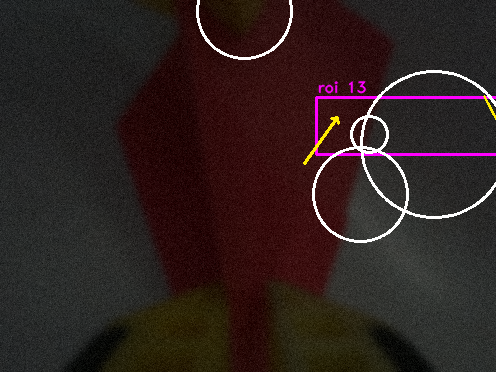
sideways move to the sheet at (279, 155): right by 0.011 m
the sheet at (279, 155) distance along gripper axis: 0.046 m
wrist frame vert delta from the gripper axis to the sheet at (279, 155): up by 0.028 m
